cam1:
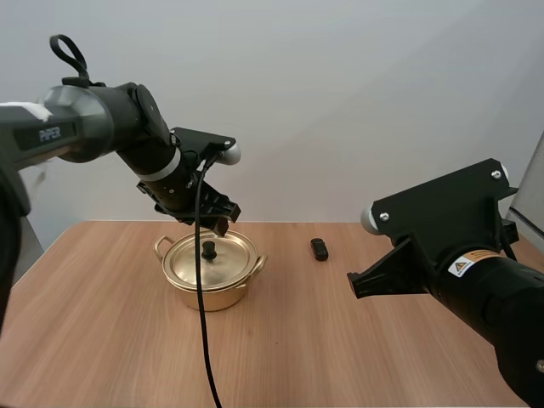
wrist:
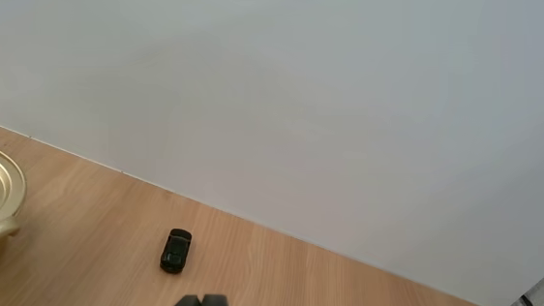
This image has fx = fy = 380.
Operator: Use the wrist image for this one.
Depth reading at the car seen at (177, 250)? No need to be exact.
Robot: About 427 mm
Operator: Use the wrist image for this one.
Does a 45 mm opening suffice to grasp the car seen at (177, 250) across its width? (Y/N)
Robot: Y
